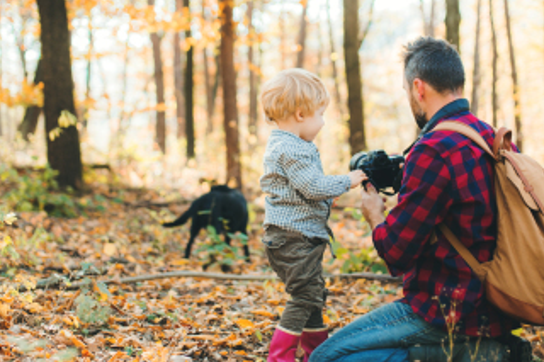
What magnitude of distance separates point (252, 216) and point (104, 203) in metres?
2.13

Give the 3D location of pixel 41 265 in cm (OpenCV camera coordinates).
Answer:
(-183, 66, 455)

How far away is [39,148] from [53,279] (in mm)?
7587

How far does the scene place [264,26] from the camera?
70.3 ft

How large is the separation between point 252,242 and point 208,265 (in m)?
1.67

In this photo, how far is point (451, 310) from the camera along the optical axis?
2.59 m

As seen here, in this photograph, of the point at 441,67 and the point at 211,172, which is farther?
the point at 211,172

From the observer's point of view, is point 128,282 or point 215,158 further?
point 215,158

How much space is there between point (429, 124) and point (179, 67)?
733 inches

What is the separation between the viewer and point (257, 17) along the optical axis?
21.4 m

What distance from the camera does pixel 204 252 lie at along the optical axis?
5295mm

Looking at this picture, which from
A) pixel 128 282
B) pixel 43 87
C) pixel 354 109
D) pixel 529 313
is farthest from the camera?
pixel 354 109

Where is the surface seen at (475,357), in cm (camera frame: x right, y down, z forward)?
(93, 80, 265)

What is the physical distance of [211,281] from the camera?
5.00m

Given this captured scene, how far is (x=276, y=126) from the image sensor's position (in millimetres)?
3154

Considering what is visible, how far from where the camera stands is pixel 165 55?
969 inches

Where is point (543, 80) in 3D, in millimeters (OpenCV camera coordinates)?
(12582, -4682, 25604)

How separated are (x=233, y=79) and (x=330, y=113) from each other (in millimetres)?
22316

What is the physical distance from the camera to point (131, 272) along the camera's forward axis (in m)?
4.97

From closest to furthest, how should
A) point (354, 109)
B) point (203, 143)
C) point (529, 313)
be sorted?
point (529, 313), point (354, 109), point (203, 143)

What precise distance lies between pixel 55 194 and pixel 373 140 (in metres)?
24.9

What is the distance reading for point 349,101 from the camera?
10.5 metres
